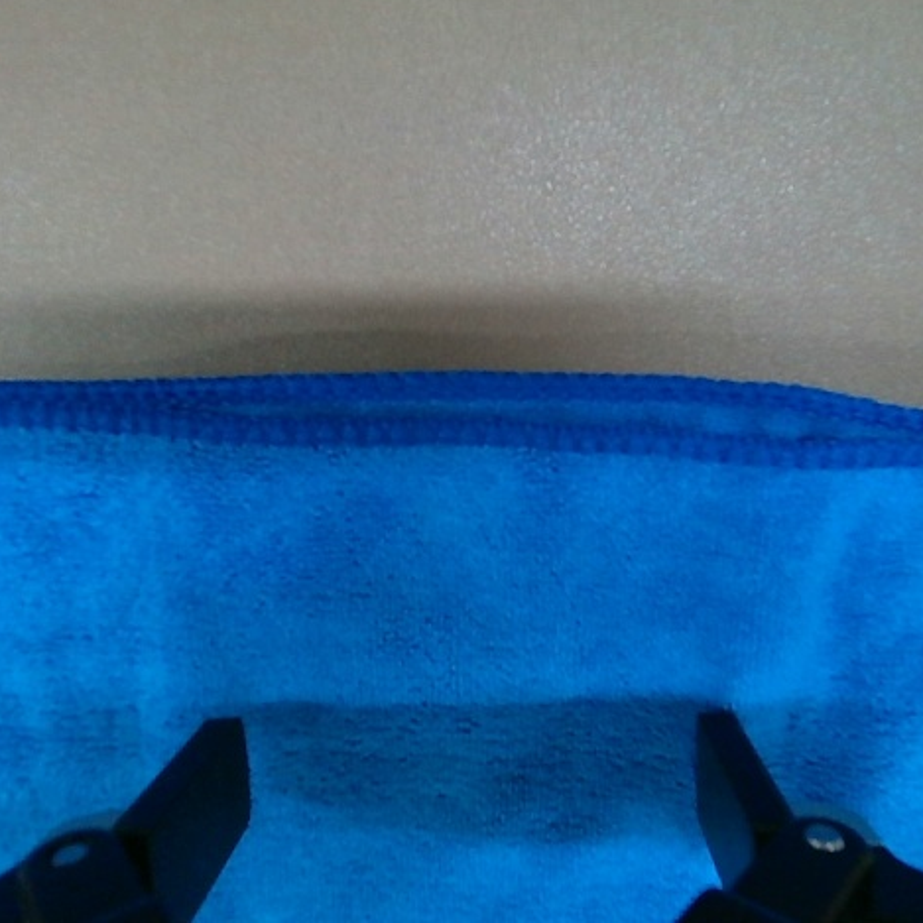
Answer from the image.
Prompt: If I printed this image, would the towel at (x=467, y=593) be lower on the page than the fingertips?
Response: no

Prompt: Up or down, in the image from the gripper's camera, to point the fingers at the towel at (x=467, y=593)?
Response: up

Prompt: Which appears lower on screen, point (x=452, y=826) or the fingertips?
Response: point (x=452, y=826)

